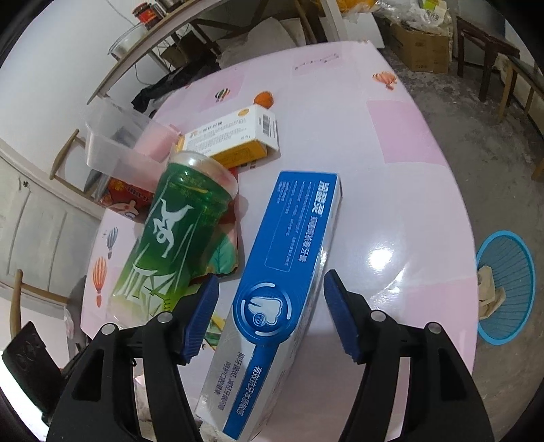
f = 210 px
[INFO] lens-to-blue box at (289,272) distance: 5 inches
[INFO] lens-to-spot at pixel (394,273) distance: 5 inches
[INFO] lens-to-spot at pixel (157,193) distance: 6 inches
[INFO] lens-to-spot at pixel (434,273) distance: 4 inches
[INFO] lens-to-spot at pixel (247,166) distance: 9 inches
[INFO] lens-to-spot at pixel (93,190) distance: 36 inches
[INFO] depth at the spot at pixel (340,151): 7 inches
